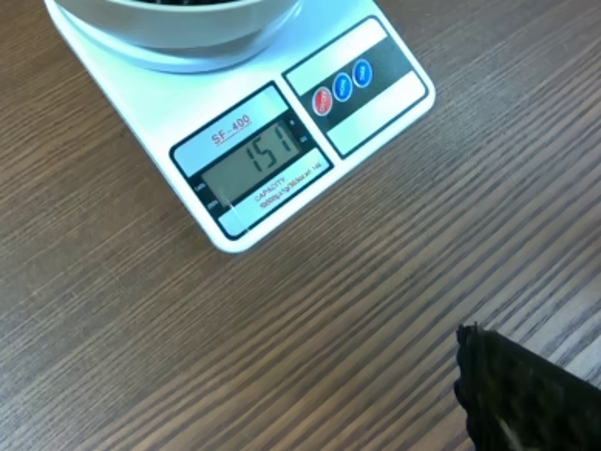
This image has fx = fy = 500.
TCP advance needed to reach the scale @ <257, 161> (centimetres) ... 15.8
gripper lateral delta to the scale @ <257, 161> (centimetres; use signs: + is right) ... 1.1
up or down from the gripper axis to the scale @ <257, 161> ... down
